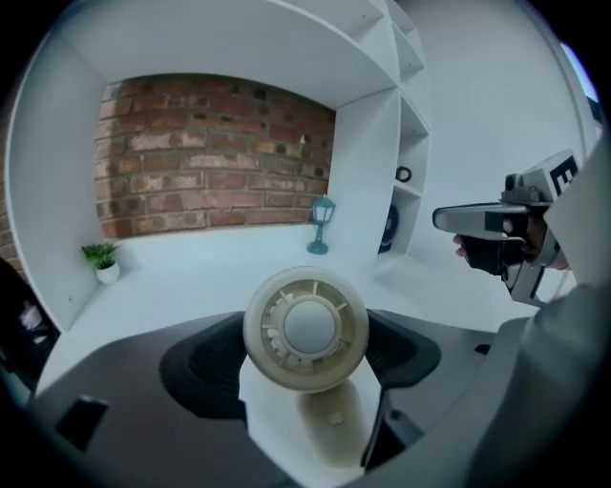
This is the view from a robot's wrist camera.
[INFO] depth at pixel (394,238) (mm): 560
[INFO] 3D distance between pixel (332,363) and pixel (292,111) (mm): 638
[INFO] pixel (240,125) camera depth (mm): 347
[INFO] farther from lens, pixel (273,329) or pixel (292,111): pixel (292,111)
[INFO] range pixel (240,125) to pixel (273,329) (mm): 523
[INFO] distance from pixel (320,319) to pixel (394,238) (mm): 607
